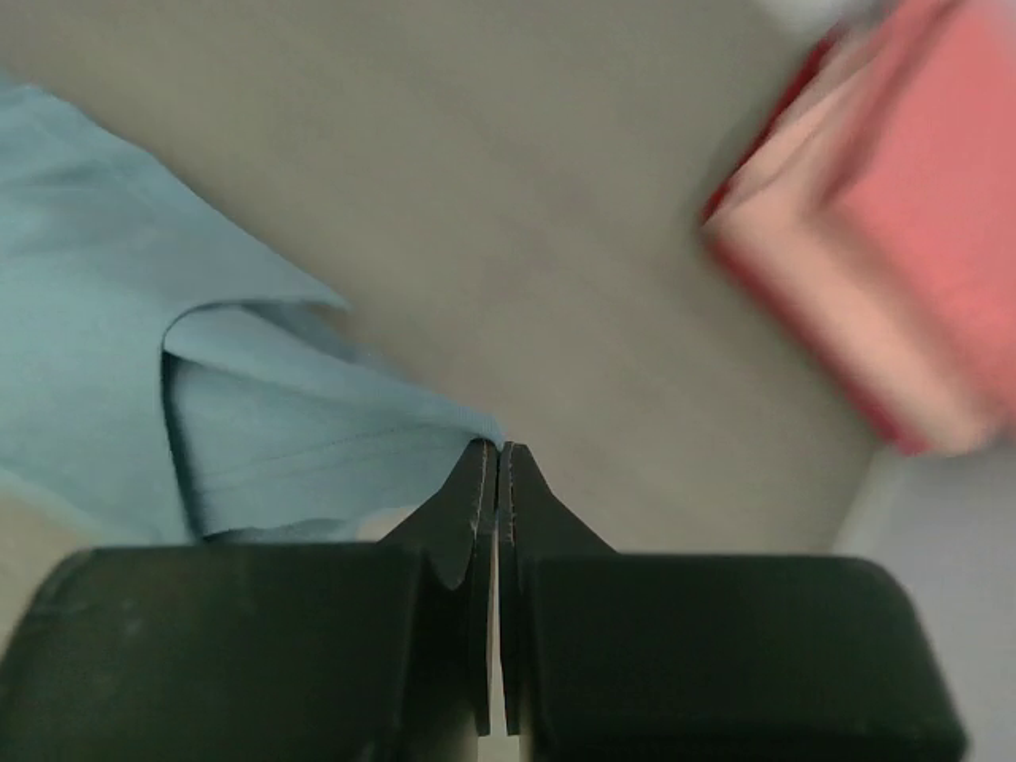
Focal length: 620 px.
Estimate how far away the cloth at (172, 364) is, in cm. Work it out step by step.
Actual size ~ 15.5 cm
Opposite edges: (60, 516), (261, 244)
Apparent size = sqrt((261 - 60)**2 + (516 - 244)**2) = 338 px
Distance from the camera = focal length * actual size / apparent size = 620 * 15.5 / 338 = 28.4 cm
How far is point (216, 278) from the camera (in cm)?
26.6
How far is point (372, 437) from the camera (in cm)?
27.9
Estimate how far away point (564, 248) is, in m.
0.41
